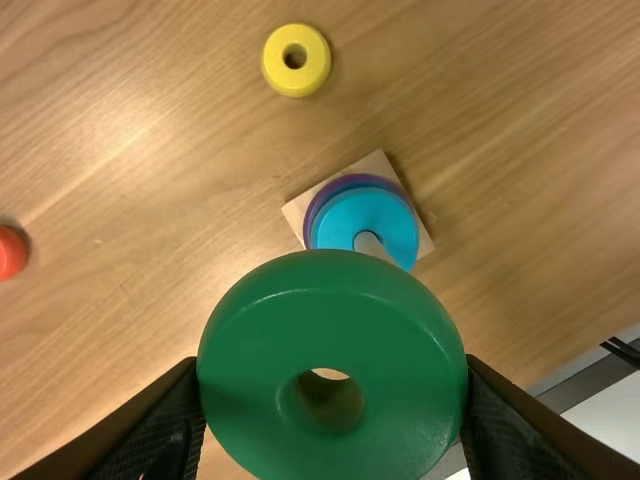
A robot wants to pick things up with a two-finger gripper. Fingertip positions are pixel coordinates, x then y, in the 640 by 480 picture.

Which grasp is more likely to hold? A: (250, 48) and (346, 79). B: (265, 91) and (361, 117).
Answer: A

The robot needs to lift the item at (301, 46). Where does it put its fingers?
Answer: [[250, 80], [344, 51]]

